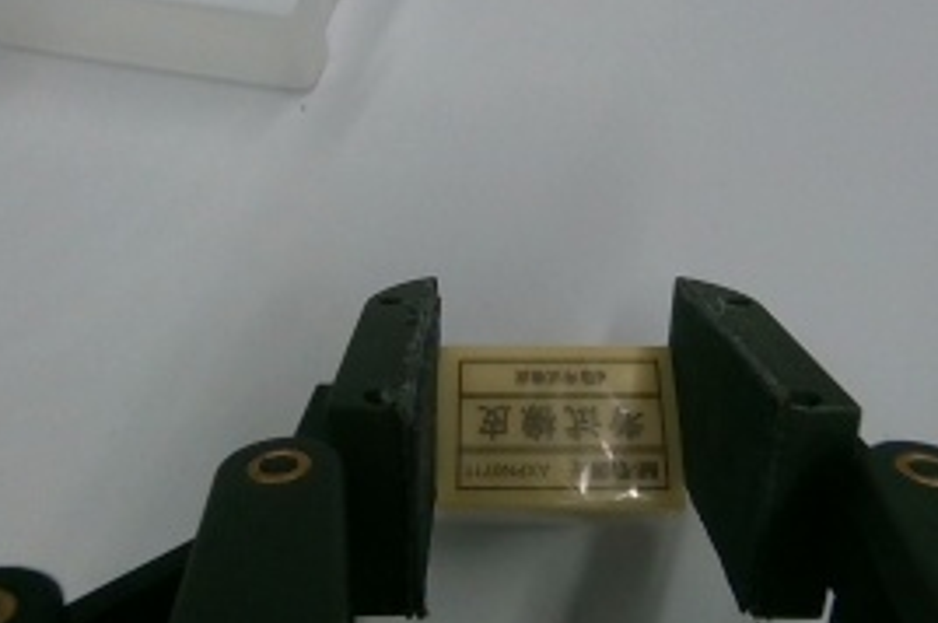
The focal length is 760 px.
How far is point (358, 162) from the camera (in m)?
0.147
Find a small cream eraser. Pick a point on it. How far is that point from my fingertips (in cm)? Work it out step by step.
Where the fingertips would meet: pixel (555, 341), depth ≈ 11.4 cm
Small cream eraser: pixel (554, 435), depth ≈ 9.6 cm
Ahead = object depth - fingertip depth = 9.6 - 11.4 = -1.8 cm
Right of the fingertips ≈ -0.1 cm
Down from the fingertips ≈ 1.1 cm
Distance = sqrt(ahead^2 + right^2 + down^2) = sqrt((-1.8)^2 + (-0.1)^2 + 1.1^2) = 2.1 cm
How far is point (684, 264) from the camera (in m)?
0.137
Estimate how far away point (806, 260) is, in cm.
13.8
